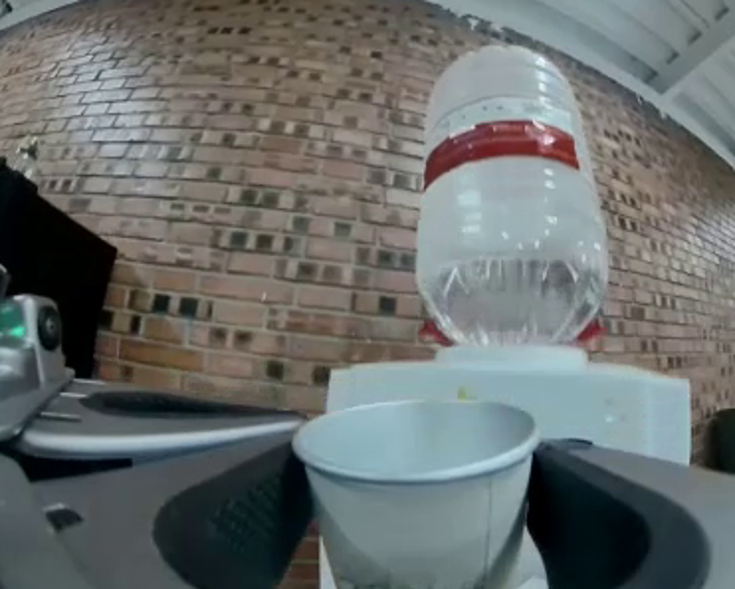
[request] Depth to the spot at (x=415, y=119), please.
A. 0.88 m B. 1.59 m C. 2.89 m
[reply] A
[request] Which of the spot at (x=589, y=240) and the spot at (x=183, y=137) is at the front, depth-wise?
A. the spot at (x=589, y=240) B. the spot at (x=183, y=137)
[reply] A
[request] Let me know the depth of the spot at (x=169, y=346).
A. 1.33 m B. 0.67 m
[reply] B
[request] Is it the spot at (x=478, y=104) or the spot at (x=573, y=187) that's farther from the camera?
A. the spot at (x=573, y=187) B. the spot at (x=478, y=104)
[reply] B
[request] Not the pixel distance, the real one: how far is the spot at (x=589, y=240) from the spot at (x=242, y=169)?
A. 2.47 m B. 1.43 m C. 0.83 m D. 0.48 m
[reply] C
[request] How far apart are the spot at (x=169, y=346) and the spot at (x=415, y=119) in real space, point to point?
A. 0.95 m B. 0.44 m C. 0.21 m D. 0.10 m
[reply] A
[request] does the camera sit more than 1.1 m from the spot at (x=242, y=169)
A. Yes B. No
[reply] B
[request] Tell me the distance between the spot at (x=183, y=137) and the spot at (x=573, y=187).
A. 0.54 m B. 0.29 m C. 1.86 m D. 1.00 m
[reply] D
